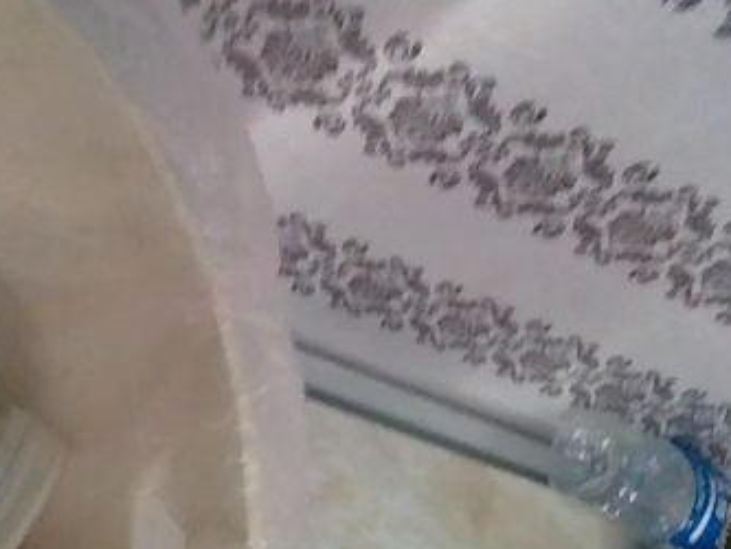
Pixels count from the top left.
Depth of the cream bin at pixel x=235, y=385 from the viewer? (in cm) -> 15.7 centimetres
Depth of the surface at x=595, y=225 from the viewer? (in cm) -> 40.6 centimetres
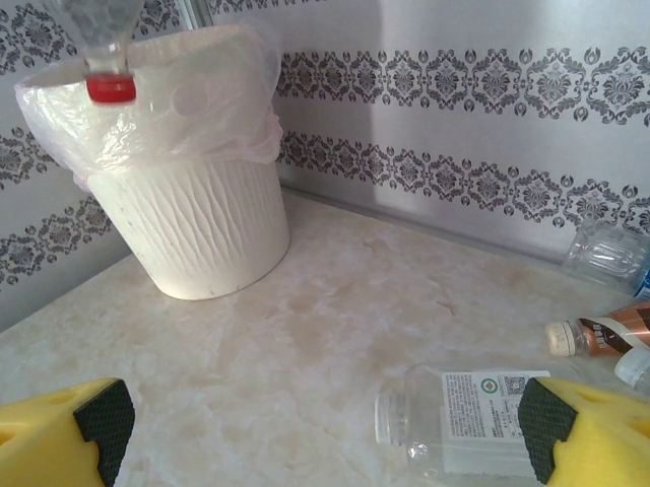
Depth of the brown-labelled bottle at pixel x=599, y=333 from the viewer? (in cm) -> 35.8 centimetres
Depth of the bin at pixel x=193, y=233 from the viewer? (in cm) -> 47.9 centimetres
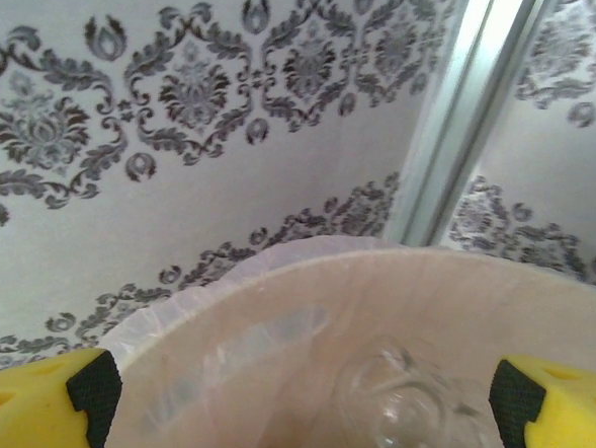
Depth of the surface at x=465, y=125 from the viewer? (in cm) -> 26.7 centimetres
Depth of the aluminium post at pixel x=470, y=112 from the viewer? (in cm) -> 26.1 centimetres
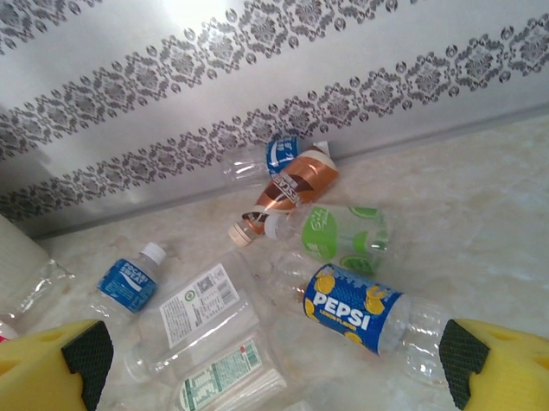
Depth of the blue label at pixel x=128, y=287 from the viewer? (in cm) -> 42.6 centimetres
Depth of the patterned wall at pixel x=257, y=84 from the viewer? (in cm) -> 46.9 centimetres
